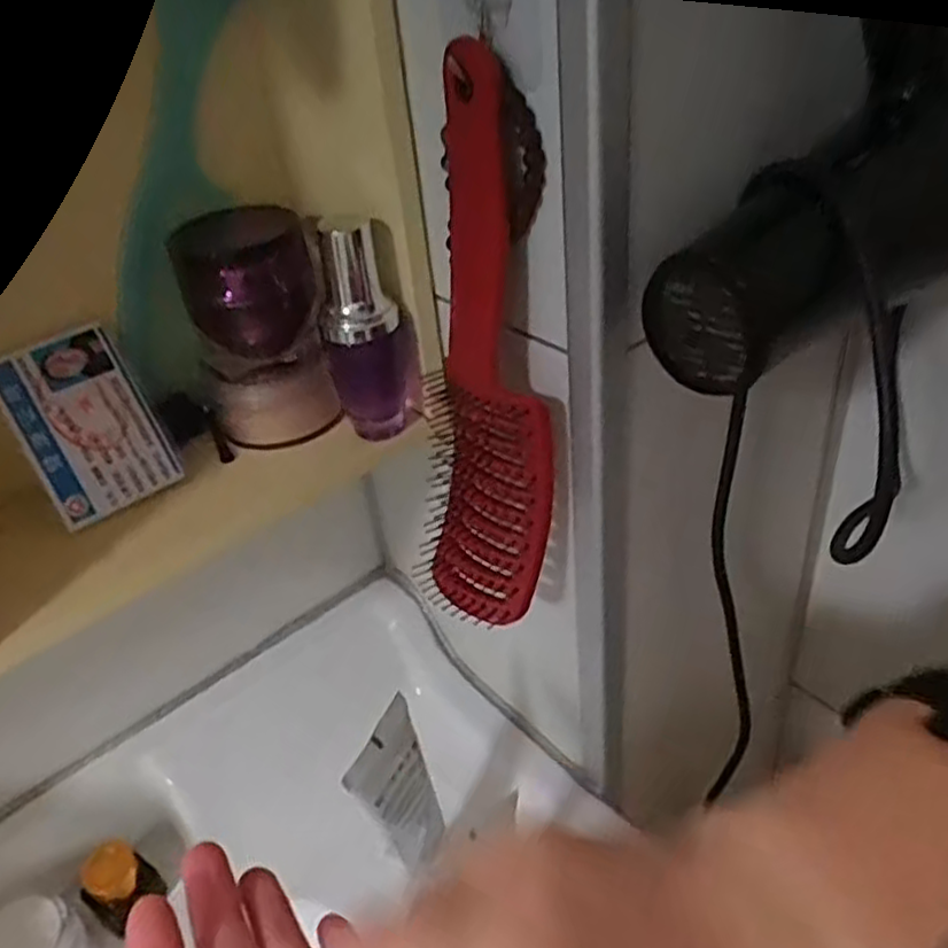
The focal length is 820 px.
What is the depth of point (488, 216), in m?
0.328
